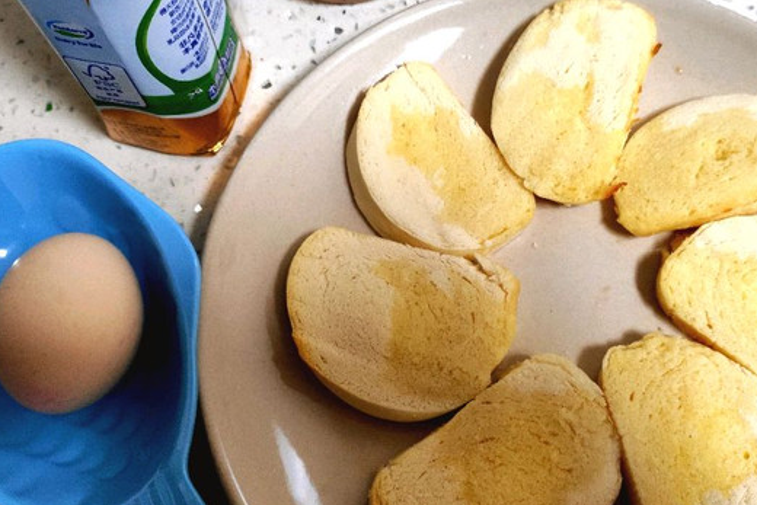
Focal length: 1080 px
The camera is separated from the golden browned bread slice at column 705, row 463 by 0.305 m.
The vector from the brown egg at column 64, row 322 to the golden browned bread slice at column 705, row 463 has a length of 0.186 m.
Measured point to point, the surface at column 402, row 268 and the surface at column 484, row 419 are 0.051 m apart.
